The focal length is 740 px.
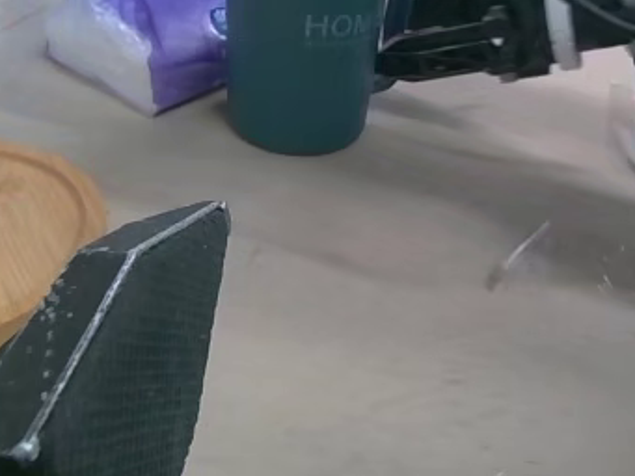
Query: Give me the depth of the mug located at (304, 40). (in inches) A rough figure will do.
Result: Roughly 13 inches.
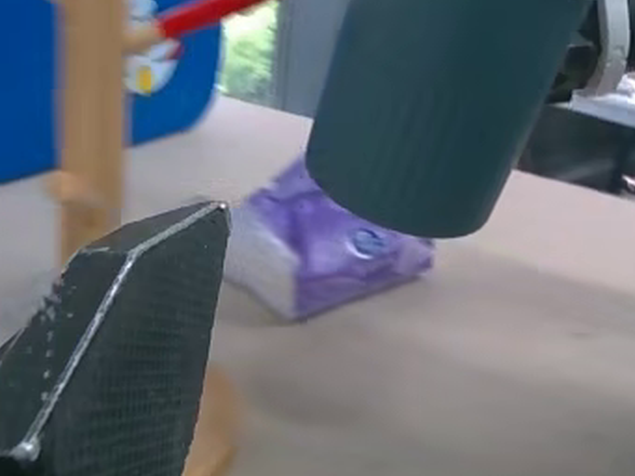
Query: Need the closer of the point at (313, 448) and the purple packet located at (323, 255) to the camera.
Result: That would be the point at (313, 448).
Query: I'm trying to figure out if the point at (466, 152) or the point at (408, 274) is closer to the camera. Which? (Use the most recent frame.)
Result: The point at (466, 152) is closest.
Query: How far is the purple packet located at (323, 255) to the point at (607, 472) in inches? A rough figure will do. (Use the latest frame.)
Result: roughly 7 inches
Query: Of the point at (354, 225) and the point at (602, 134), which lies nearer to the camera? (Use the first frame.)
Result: The point at (354, 225) is in front.
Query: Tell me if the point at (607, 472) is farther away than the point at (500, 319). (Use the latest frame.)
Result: No
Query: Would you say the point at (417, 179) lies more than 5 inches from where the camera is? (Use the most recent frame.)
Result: Yes
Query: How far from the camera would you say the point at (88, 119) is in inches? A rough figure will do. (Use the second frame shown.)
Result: About 10 inches from the camera.
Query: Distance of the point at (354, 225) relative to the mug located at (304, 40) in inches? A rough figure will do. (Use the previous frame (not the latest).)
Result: About 3 inches.
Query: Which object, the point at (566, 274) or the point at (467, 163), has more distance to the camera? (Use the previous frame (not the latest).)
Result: I'd go with the point at (467, 163).
